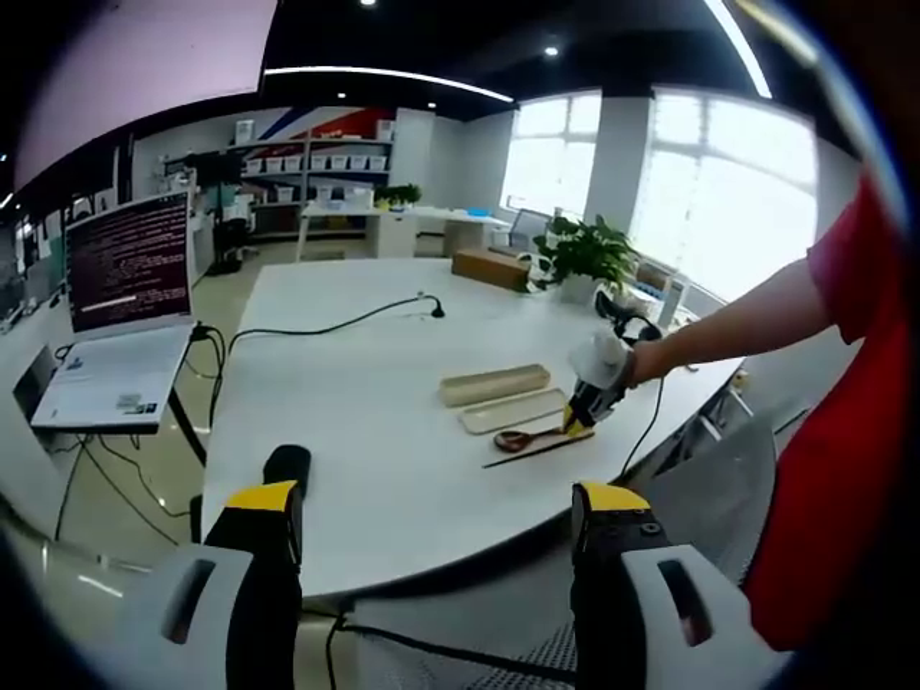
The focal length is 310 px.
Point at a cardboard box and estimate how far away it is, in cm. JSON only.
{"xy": [477, 265], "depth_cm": 116.5}
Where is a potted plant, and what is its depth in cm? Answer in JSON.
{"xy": [582, 255], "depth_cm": 107.3}
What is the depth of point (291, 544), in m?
0.069
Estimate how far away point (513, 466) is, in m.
0.430
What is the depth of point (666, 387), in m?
0.690
